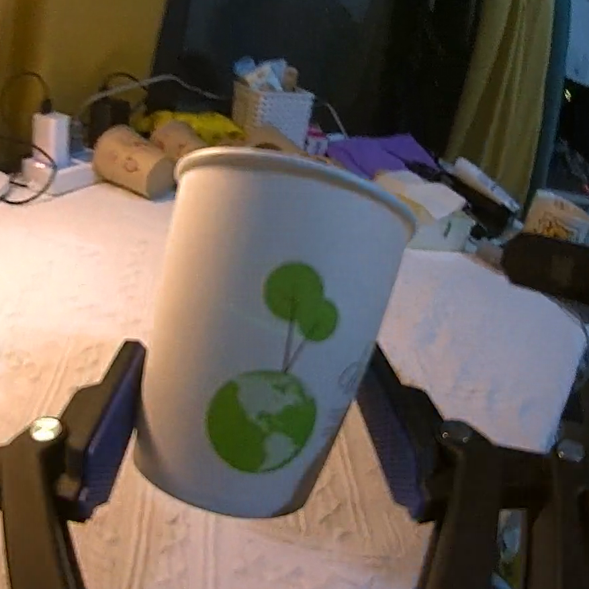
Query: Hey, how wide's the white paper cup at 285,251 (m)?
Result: 0.051m
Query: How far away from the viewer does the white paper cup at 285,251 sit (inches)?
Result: Depth: 3.3in.
